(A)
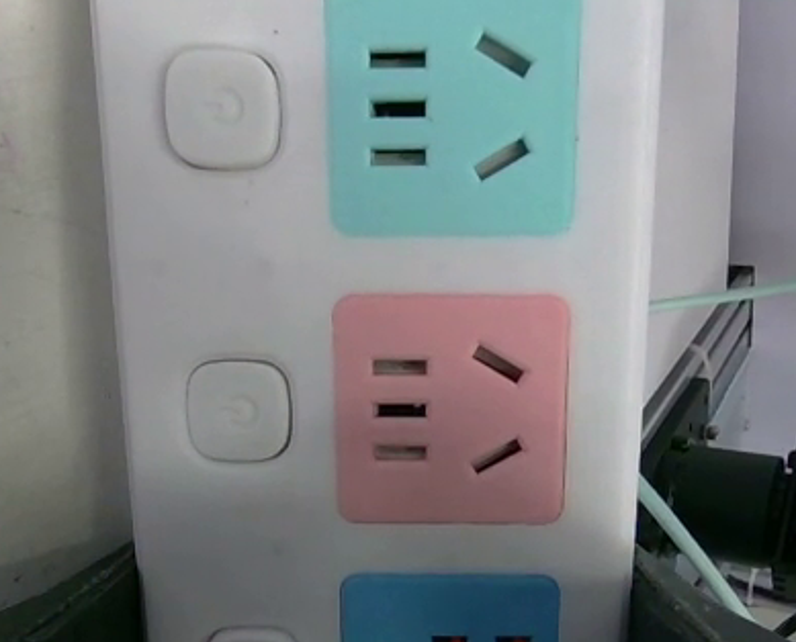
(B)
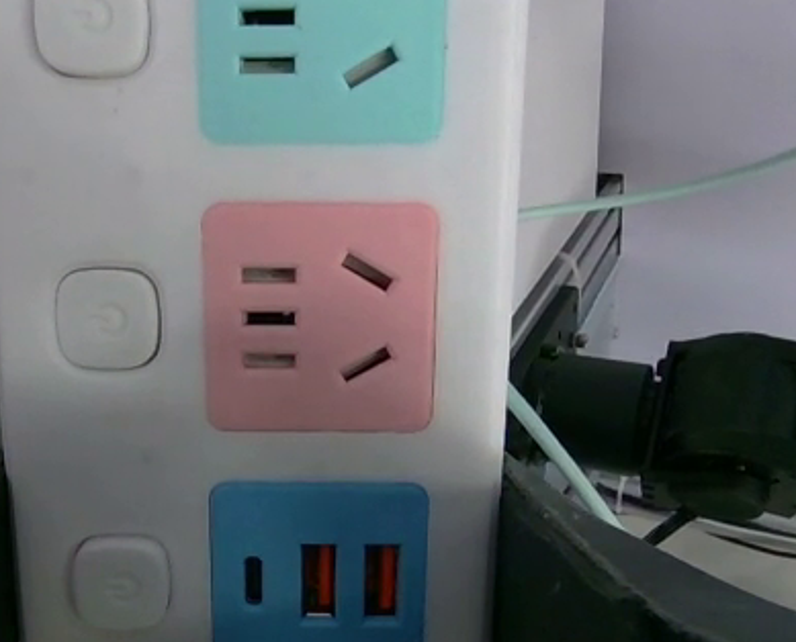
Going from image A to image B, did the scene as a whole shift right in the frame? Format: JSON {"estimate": "no"}
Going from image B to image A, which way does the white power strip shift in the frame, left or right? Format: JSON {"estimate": "right"}
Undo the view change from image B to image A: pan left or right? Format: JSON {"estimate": "right"}
